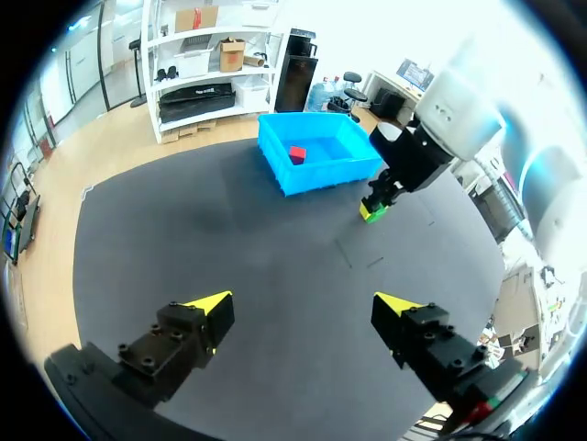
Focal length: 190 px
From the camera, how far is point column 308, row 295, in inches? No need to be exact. 10 inches
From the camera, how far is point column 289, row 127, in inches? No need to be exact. 15 inches
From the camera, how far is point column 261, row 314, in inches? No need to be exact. 9 inches
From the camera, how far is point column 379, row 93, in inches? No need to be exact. 84 inches
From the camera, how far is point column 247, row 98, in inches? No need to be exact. 56 inches
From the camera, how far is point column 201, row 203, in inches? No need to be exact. 11 inches
